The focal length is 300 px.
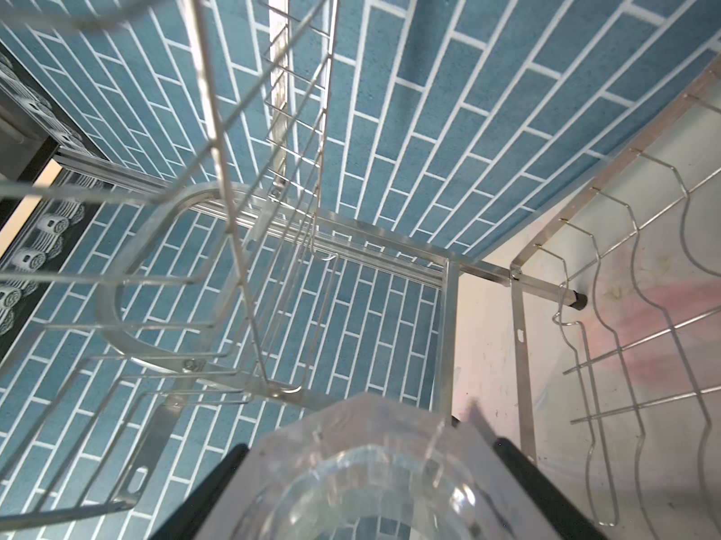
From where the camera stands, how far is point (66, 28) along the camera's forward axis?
0.43 m

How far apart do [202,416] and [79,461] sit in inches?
8.29

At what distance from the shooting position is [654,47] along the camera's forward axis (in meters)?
0.27

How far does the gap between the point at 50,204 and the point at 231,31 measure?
656mm

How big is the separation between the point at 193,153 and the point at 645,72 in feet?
2.19

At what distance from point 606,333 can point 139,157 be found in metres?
0.85

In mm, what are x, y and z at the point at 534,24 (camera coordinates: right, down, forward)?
(156, -206, 278)

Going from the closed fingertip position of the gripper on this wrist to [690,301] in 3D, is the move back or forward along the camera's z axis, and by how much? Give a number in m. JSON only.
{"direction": "forward", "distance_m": 0.122}

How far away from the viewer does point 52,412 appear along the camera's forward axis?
0.57 meters

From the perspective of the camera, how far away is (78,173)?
28.90 inches

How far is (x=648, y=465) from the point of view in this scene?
207mm

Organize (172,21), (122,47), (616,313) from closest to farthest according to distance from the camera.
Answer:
1. (616,313)
2. (172,21)
3. (122,47)

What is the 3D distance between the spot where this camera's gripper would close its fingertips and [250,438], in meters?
0.61

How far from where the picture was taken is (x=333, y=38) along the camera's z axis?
285mm

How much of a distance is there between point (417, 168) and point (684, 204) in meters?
0.31

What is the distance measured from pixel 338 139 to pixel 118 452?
66.3 centimetres

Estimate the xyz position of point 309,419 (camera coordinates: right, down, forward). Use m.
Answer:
(-0.014, 0.039, 0.084)

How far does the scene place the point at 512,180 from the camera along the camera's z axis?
0.44 m

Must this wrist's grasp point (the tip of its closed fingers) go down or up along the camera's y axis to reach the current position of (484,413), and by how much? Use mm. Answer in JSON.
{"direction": "down", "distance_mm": 138}

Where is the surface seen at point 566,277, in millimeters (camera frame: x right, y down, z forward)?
(237, 9, 345)

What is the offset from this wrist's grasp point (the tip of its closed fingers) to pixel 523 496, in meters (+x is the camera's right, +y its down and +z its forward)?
(0.035, -0.008, -0.028)

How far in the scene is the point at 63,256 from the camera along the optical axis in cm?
67.2

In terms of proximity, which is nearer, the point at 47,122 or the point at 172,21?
the point at 172,21

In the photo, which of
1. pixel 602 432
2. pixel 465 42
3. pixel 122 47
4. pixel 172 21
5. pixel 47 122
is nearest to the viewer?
pixel 602 432

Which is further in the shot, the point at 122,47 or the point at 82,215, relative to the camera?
the point at 82,215

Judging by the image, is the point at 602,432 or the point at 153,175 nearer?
the point at 602,432

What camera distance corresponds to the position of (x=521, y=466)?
76mm
